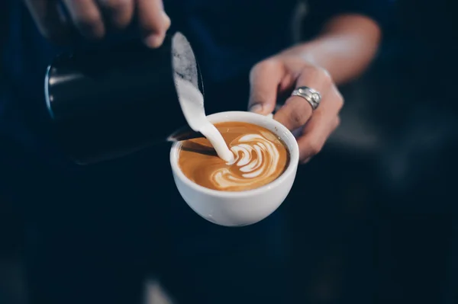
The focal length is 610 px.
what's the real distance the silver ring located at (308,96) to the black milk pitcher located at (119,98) roughly 17.8 cm
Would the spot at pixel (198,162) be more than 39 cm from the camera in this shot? Yes
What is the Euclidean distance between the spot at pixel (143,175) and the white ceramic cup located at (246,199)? About 17.9 cm.
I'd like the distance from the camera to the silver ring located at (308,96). Depth: 51.8 cm.
